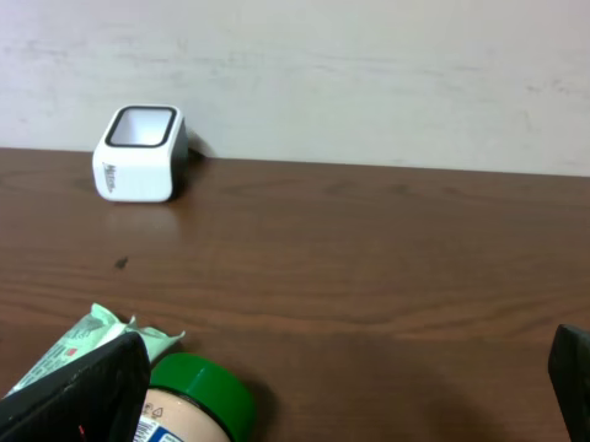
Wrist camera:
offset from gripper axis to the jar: left by 7.0 centimetres, down by 9.4 centimetres
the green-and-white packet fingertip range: 24.1 centimetres
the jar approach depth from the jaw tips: 6.7 centimetres
